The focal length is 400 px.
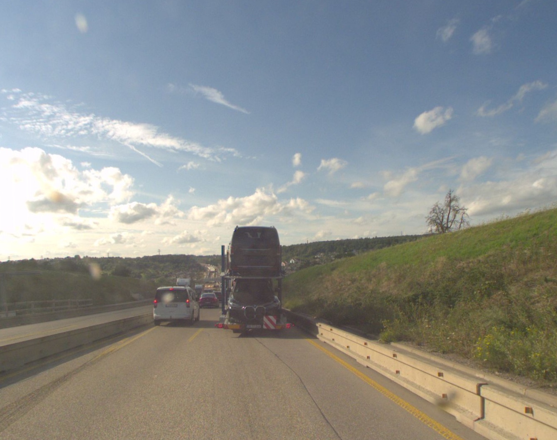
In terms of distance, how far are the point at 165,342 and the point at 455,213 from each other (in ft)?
249

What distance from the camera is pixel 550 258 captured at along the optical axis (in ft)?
57.8

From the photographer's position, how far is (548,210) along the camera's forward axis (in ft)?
82.7

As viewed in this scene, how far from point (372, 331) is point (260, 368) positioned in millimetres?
7064

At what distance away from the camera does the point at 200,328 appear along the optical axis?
16.4 meters

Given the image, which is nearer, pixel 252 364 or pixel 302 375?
pixel 302 375

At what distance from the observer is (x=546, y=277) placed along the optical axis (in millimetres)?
15915

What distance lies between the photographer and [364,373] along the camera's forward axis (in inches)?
283

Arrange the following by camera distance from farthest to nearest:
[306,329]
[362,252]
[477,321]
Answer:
[362,252]
[306,329]
[477,321]

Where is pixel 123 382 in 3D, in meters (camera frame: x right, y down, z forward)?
(-2.60, 2.67, 6.18)

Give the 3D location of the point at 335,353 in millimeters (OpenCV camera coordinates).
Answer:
(1332, 3176, 9512)

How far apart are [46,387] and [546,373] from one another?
7.77 meters

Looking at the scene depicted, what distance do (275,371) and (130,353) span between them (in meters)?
4.17

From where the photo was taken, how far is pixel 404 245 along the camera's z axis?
41.2m

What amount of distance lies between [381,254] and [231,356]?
37.5 metres

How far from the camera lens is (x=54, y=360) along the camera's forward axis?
27.1 feet

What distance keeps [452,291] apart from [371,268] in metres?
18.9

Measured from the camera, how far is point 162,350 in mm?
9853

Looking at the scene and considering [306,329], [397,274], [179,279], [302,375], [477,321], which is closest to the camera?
[302,375]

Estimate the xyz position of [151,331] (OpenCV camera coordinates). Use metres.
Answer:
(-5.14, 4.36, 15.24)

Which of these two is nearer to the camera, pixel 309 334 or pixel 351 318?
pixel 309 334

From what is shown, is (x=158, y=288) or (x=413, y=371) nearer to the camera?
(x=413, y=371)

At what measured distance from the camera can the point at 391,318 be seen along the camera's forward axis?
1403cm
